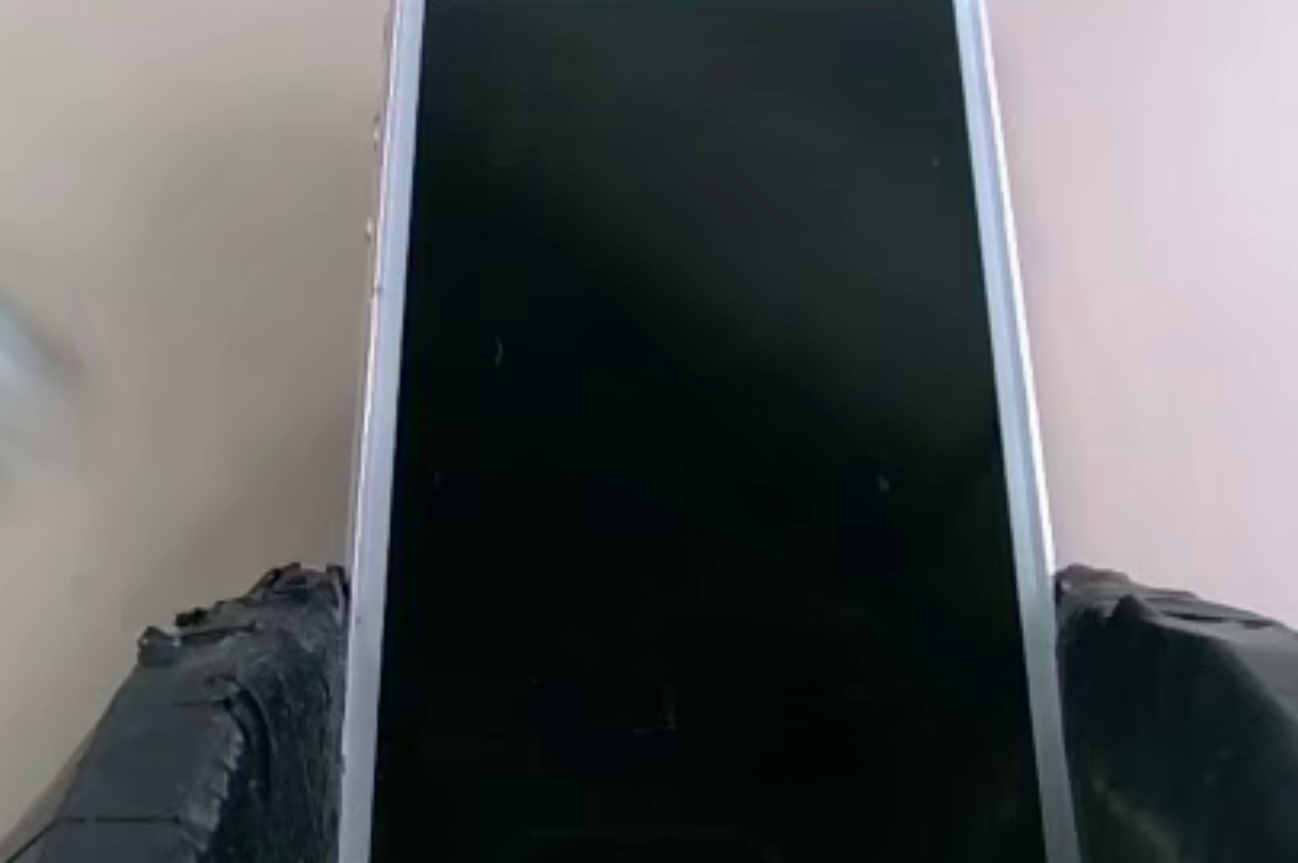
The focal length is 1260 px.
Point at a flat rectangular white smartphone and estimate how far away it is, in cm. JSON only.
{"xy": [698, 554], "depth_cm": 9.7}
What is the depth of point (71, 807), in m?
0.07
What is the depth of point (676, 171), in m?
0.11
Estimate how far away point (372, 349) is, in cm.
10.2
